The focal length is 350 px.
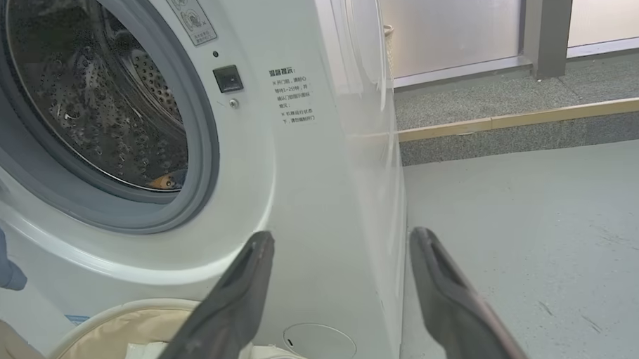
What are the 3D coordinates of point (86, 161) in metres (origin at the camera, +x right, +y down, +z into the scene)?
(-0.335, -0.025, 0.513)

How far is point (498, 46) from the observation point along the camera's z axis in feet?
3.61

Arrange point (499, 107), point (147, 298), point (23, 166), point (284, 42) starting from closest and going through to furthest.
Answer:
point (284, 42)
point (23, 166)
point (147, 298)
point (499, 107)

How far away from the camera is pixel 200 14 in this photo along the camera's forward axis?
28.5cm

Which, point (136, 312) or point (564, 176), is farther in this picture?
point (564, 176)

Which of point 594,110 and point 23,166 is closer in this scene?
point 23,166

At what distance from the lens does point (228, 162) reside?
1.200 ft

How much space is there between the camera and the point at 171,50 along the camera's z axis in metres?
0.31

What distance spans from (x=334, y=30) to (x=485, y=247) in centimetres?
58.3

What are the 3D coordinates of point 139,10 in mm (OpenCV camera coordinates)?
(-148, -140, 294)

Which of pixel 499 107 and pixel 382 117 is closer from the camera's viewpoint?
pixel 382 117

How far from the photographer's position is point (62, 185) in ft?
1.54

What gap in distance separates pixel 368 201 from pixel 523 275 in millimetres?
436

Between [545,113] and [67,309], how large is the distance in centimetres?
112.1

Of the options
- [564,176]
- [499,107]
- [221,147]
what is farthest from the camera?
[499,107]

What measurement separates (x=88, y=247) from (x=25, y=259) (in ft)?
0.42

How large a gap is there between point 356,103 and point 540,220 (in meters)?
0.59

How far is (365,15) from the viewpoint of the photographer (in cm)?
43.7

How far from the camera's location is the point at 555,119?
855mm

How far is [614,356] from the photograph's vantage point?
1.473 ft

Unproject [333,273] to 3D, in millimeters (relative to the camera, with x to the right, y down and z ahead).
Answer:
(16, 109, 399)

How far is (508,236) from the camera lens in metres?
0.70

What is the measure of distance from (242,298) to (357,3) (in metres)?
0.39
